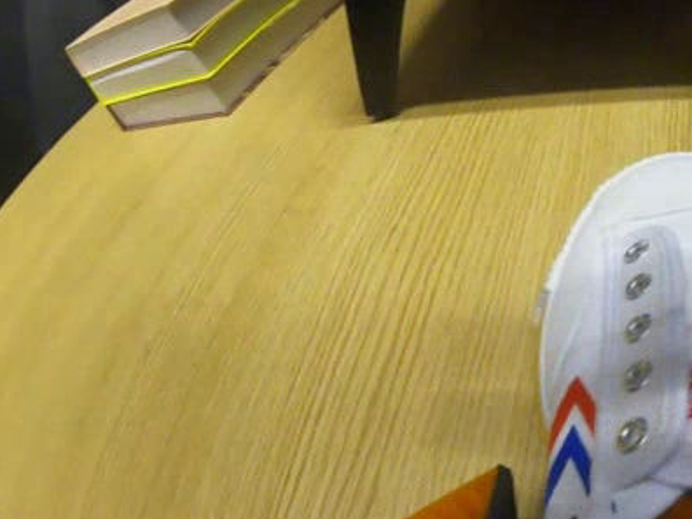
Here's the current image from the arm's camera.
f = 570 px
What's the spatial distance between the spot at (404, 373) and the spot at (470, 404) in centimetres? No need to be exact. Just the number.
3
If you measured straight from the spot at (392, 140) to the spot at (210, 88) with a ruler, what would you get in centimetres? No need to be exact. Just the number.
20
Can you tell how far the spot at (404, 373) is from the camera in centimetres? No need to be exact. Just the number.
21
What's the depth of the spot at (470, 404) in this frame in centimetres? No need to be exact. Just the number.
19
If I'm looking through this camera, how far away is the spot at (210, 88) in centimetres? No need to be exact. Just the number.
44
